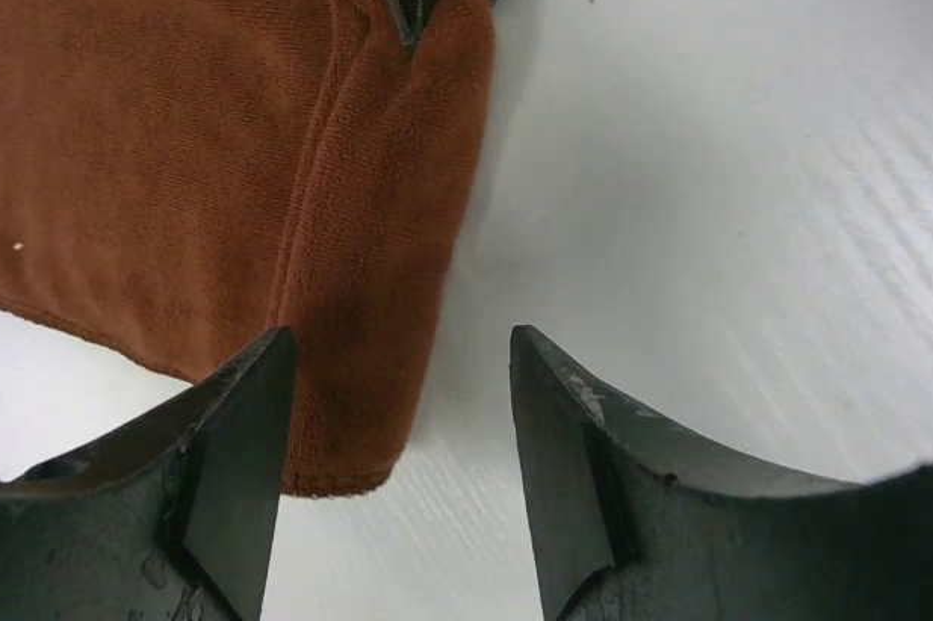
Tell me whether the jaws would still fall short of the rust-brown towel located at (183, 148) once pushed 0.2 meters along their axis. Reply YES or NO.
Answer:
NO
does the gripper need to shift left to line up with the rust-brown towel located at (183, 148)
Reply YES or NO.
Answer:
YES
